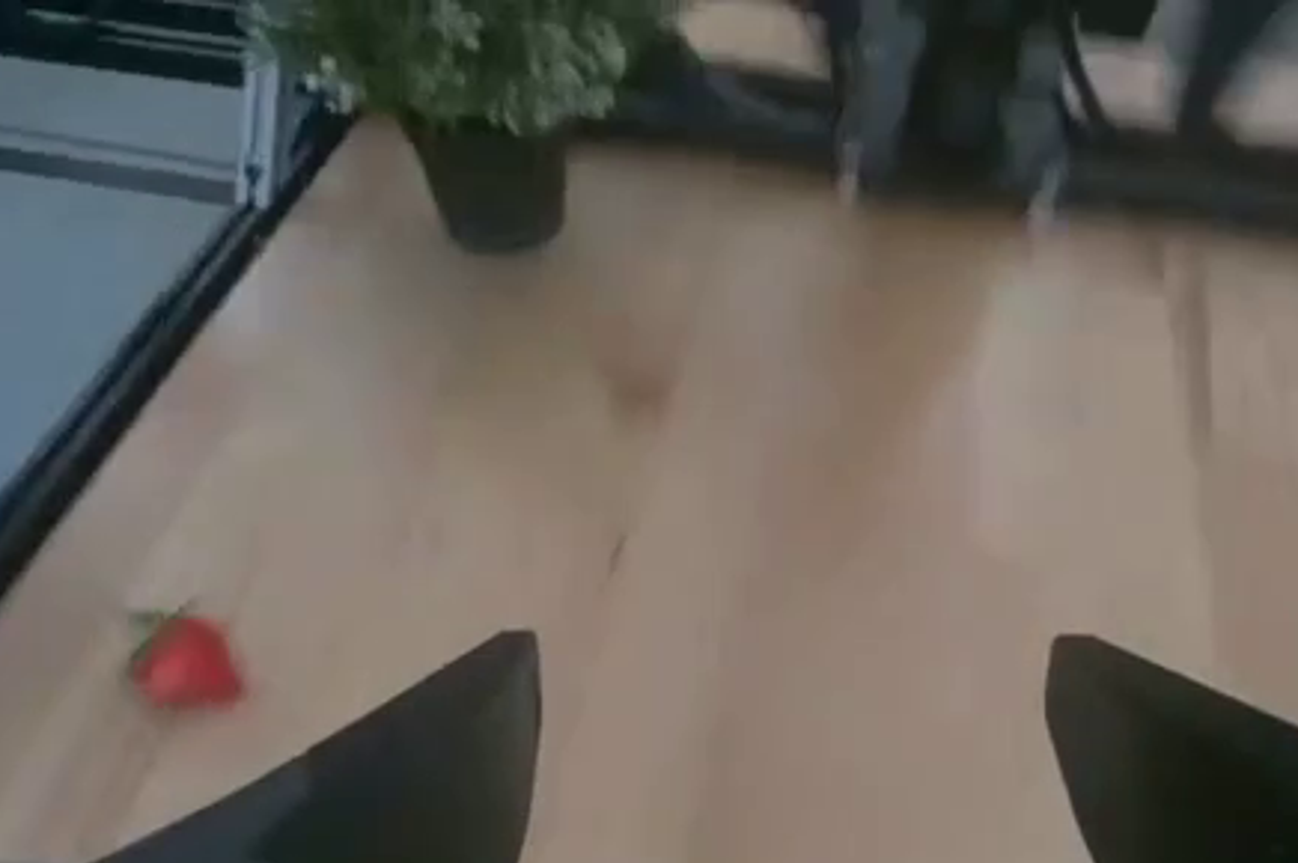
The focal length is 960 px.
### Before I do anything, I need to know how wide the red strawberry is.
3.4 cm

